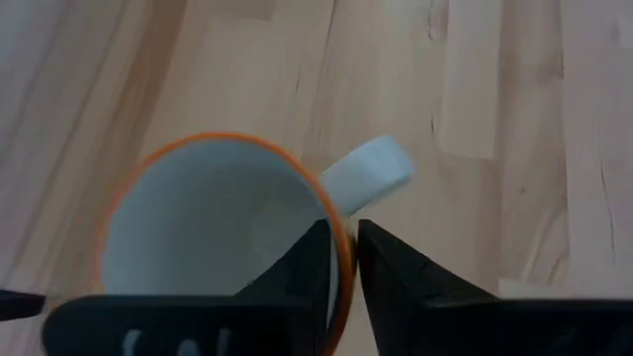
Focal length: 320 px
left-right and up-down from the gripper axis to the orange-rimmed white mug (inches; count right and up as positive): -2, 0
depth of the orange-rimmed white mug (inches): 5
